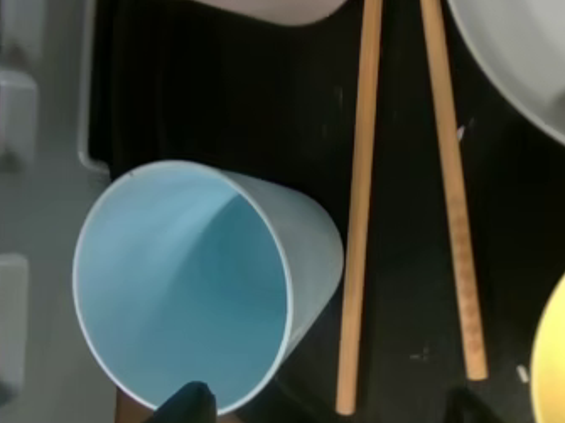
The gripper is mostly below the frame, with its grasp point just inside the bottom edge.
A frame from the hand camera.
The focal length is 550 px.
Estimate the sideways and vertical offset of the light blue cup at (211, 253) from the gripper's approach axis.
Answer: left by 46 mm, down by 35 mm
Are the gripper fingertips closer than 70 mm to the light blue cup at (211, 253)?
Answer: no
